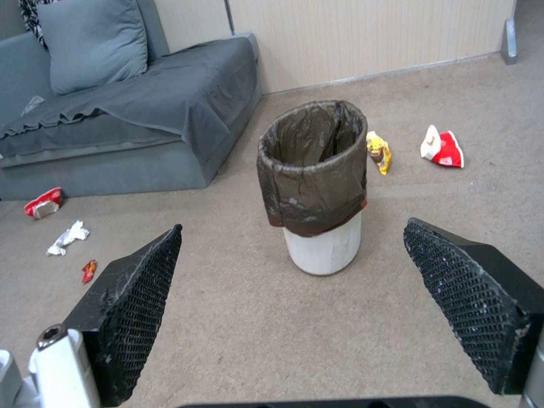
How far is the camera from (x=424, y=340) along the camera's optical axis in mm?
527

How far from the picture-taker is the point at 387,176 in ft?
2.93

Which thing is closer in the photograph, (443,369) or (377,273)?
(443,369)

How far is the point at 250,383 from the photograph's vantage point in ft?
1.81

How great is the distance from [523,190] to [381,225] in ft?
1.21

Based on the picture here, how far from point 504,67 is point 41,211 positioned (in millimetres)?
2131

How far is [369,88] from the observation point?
4.587 ft

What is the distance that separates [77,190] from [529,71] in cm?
205.0

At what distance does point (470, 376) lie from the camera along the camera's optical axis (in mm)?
473

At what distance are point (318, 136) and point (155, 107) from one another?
0.63 metres

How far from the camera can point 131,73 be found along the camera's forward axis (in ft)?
4.78

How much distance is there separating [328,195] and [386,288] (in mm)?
215

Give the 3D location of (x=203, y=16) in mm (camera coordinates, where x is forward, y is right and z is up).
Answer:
(1549, -380, 797)

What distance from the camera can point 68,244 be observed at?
1.06 m

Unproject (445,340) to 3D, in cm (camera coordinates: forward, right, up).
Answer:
(51.9, 32.6, -18.9)

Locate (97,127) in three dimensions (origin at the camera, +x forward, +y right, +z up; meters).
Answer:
(1.109, -0.701, 0.239)

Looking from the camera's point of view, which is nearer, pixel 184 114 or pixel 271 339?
pixel 271 339

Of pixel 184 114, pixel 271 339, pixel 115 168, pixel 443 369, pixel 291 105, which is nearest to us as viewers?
pixel 443 369

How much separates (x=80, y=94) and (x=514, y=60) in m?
2.06

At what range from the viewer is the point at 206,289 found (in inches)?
29.82

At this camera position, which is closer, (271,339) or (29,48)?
(271,339)

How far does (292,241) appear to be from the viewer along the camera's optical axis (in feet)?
2.25

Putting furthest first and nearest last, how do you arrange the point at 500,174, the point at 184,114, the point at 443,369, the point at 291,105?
the point at 291,105 > the point at 184,114 > the point at 500,174 > the point at 443,369
